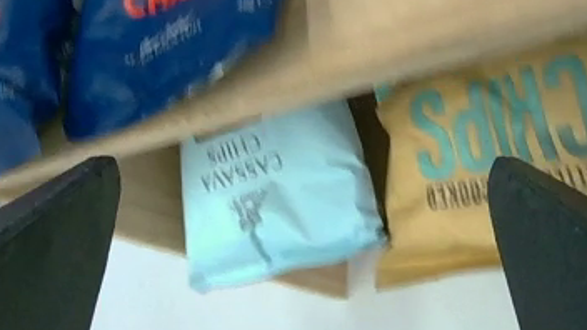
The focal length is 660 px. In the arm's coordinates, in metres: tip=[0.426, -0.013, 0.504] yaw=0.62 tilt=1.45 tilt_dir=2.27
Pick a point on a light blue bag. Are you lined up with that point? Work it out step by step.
Light blue bag: at (277, 190)
Going straight down, the gripper lands at: (434, 243)
Gap right in the image ≈ -0.180 m
Gap up in the image ≈ 0.111 m
Image right, in the arm's axes = (cos(yaw), sin(yaw)) = (cos(0.62), sin(0.62)) = (0.814, 0.581)
Image up, in the arm's axes = (-sin(yaw), cos(yaw)) = (-0.581, 0.814)
Move = gap right × image right + gap up × image up = -0.180 × (0.814, 0.581) + 0.111 × (-0.581, 0.814) = (-0.211, -0.014) m
New position = tip + move = (0.426, -0.013) + (-0.211, -0.014) = (0.215, -0.027) m
Length of the move = √((-0.211)² + (-0.014)²) = 0.211 m
Lined up (within 0.02 m)? 0.211 ≥ 0.02, so no
